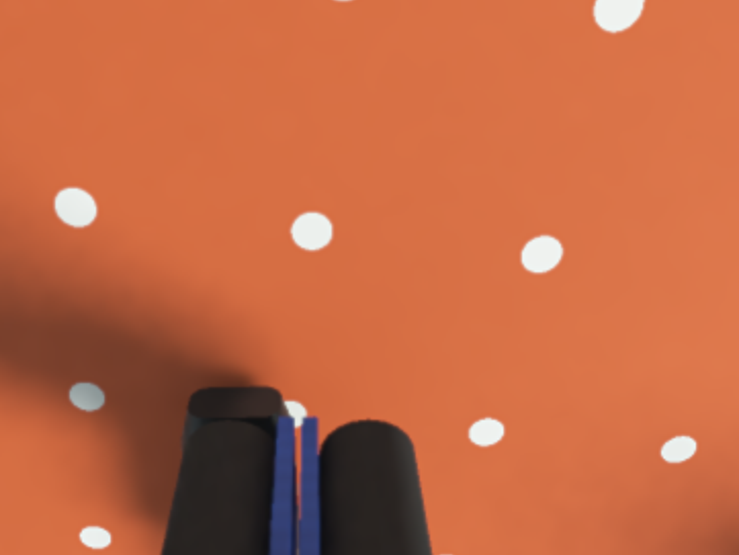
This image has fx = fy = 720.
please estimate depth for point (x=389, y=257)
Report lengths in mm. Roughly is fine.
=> 98 millimetres
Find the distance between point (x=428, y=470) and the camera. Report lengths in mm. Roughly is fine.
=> 117 millimetres
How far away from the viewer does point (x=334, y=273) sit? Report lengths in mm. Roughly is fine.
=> 99 millimetres
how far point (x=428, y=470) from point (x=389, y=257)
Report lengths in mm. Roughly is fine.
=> 39 millimetres
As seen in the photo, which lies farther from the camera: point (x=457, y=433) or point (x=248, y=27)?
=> Point (x=457, y=433)
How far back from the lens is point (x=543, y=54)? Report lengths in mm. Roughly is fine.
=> 87 millimetres
